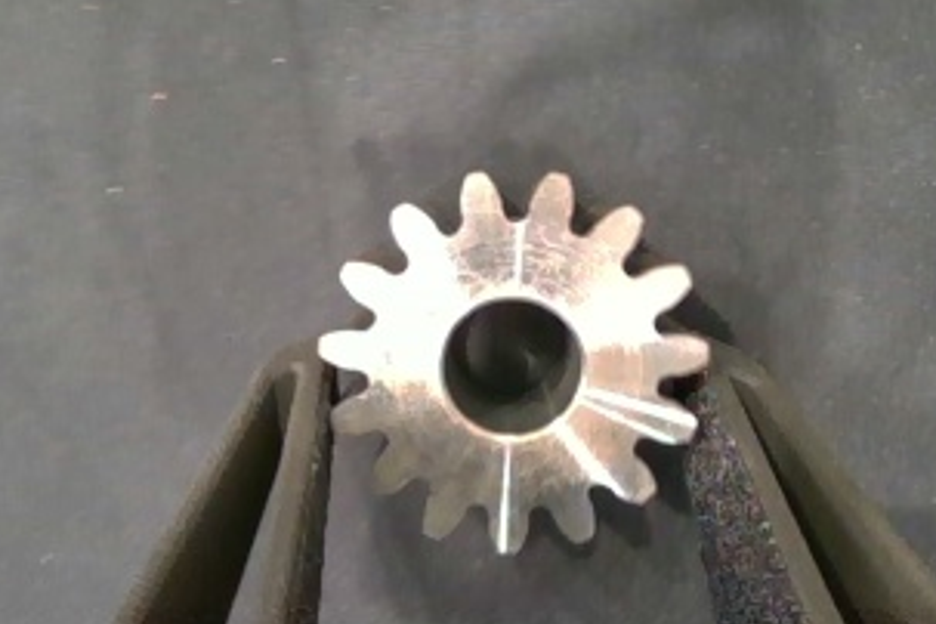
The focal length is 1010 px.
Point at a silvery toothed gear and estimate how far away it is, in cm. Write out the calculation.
Pixel: (514, 353)
Edges: (413, 204), (606, 487)
Apparent size = sqrt((606 - 413)**2 + (487 - 204)**2) = 343 px
Physical size ~ 3.9 cm
Depth = focal length * physical size / apparent size = 1010 * 3.9 / 343 = 11.5 cm
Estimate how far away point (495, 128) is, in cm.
12.9
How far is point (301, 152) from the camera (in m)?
0.13
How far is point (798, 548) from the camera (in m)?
0.09
